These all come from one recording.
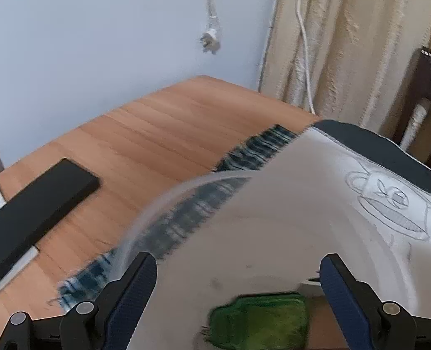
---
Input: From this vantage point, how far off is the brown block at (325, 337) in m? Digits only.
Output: 0.121
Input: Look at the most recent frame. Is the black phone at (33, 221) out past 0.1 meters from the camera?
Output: Yes
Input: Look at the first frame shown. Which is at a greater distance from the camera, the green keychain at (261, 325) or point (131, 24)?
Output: point (131, 24)
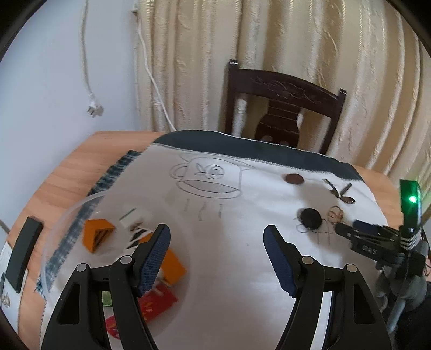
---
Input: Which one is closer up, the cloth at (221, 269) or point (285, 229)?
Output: cloth at (221, 269)
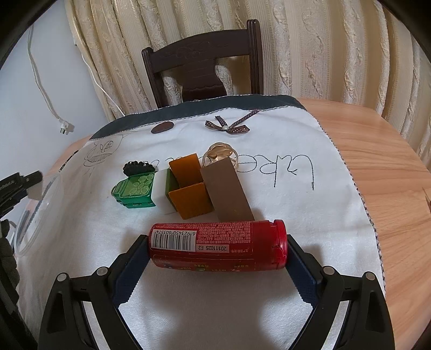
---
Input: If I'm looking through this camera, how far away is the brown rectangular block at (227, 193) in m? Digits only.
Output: 0.128
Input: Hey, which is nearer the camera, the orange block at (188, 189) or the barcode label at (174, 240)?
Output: barcode label
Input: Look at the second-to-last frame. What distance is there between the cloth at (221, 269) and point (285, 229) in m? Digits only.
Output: 0.117
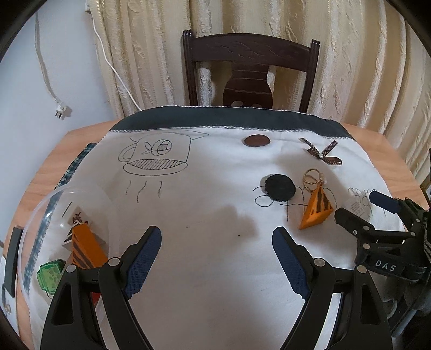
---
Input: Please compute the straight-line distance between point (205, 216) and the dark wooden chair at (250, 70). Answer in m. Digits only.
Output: 0.435
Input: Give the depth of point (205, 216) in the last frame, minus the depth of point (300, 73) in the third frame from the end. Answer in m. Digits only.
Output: -0.208
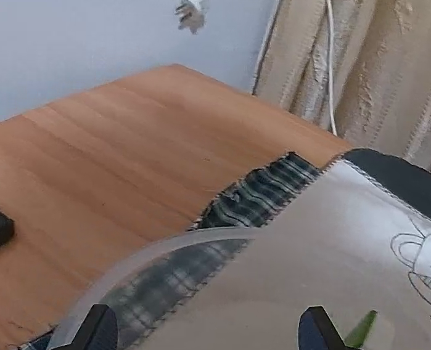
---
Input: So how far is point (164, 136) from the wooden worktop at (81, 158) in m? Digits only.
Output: 0.089
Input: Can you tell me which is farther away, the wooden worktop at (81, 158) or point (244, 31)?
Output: point (244, 31)
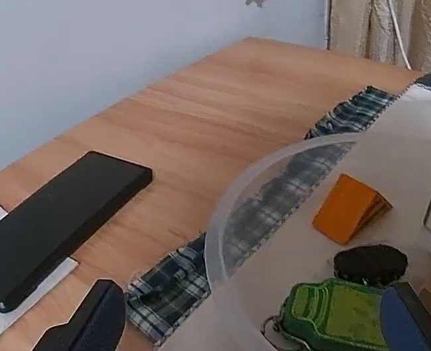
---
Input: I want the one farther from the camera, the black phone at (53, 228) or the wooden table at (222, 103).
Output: wooden table
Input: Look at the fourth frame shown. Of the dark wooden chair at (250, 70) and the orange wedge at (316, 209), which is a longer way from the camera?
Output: dark wooden chair
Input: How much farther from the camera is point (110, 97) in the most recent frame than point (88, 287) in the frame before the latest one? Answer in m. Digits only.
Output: 0.281
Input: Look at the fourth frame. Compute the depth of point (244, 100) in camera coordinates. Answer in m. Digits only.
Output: 0.463
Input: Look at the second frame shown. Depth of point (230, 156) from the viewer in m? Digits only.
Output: 0.364
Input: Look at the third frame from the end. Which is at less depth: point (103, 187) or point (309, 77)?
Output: point (103, 187)
